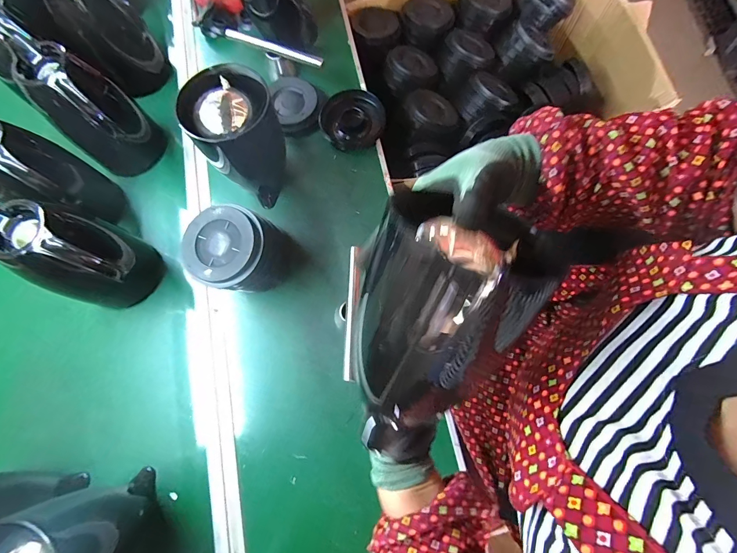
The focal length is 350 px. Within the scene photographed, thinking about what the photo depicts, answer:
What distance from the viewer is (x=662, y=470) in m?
0.20

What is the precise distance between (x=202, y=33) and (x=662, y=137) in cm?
87.2

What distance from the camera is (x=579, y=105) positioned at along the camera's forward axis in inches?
32.11

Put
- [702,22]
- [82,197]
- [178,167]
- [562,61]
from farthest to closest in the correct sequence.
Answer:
[702,22], [562,61], [178,167], [82,197]

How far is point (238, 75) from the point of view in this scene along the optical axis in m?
0.49

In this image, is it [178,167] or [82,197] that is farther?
[178,167]

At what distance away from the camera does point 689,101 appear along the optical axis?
166.7 cm

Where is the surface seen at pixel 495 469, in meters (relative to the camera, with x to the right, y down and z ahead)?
(0.162, 0.247, 0.442)

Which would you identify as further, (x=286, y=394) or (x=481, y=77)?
(x=481, y=77)

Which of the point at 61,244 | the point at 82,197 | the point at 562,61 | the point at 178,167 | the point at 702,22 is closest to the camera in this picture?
the point at 61,244

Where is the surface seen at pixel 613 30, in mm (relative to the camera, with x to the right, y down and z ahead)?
(601, -606, 852)

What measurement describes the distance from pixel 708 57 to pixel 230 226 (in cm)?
222.9

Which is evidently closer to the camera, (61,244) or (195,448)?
(61,244)

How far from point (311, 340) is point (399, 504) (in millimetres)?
284

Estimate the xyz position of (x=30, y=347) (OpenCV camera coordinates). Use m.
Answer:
(-0.564, 0.118, 0.576)

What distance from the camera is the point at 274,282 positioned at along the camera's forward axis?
588mm

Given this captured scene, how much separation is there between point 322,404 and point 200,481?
21.7 centimetres

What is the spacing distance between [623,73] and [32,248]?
112.7cm

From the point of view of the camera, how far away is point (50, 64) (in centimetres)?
51.7

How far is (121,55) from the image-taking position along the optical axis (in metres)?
0.67

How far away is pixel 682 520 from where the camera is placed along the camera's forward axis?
172mm

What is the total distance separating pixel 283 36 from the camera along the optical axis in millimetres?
694

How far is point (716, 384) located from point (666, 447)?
5.3cm
